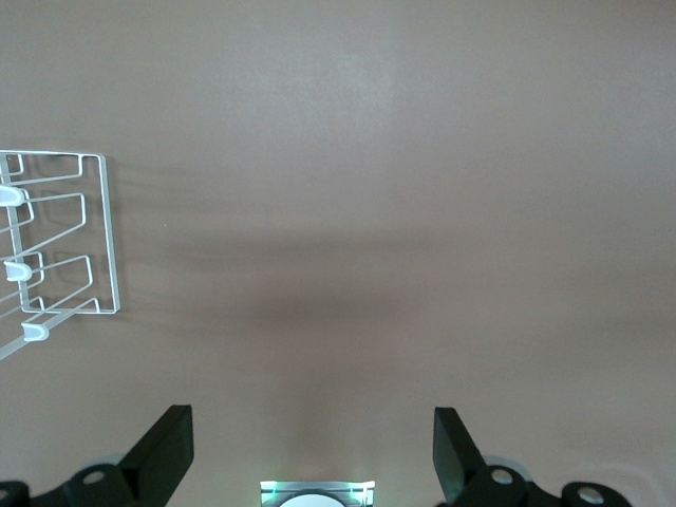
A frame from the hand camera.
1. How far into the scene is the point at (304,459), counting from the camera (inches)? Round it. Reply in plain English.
The point at (304,459) appears at a camera distance of 27 in.
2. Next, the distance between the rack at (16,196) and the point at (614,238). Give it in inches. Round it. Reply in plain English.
The Euclidean distance from the rack at (16,196) to the point at (614,238) measures 30 in.
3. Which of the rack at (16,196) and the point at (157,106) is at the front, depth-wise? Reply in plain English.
Checking the rack at (16,196) against the point at (157,106), the one with less depth is the rack at (16,196).
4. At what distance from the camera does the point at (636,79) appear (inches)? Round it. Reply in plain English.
The distance between the lens and the point at (636,79) is 22 in.
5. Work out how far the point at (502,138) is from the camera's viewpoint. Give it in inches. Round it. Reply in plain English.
The camera's distance to the point at (502,138) comes out to 22 in.
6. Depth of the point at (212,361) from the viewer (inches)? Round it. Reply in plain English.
The depth of the point at (212,361) is 25 in.
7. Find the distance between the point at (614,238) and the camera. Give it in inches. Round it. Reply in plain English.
The z-distance from the camera to the point at (614,238) is 24 in.
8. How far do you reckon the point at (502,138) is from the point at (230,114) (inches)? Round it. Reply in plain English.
Straight-line distance, the point at (502,138) to the point at (230,114): 15 in.
